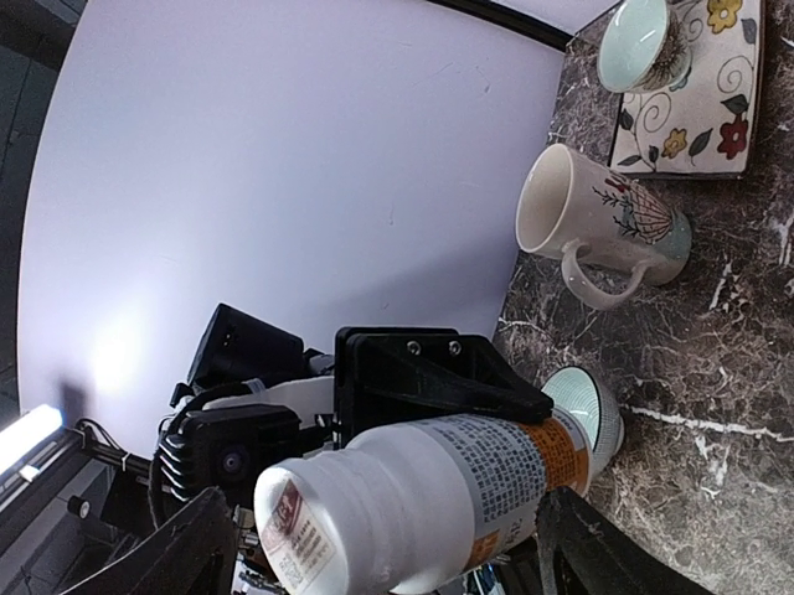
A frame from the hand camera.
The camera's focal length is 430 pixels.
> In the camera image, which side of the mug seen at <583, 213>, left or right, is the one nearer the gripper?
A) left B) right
A)
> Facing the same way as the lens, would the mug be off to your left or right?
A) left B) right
B)
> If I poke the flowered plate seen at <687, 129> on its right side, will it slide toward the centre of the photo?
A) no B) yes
B)
